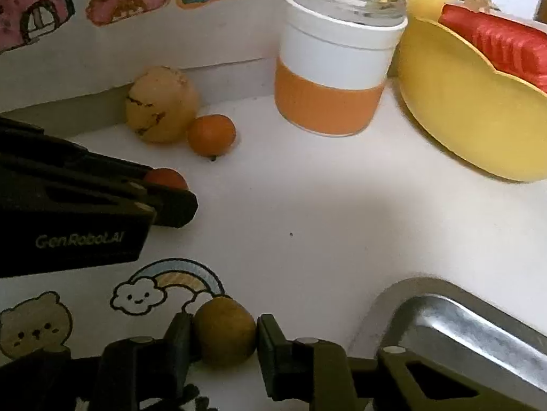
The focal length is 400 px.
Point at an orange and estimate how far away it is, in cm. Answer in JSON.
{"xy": [211, 136], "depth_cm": 24.0}
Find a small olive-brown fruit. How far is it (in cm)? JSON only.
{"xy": [225, 337], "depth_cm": 13.2}
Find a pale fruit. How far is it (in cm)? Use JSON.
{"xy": [161, 105], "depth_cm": 23.0}
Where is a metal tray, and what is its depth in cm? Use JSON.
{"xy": [540, 351], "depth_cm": 15.5}
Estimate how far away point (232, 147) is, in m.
0.263
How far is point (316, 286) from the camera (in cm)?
19.7
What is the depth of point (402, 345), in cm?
17.5
